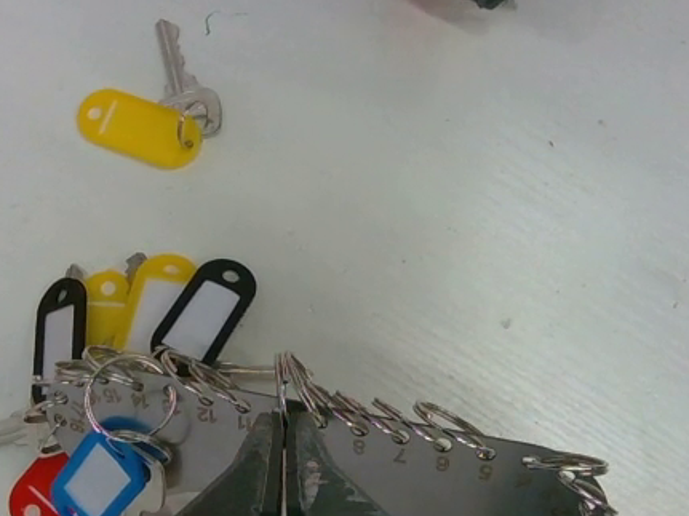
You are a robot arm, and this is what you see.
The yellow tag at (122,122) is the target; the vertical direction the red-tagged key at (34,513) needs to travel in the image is up.
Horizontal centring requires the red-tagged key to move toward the right.
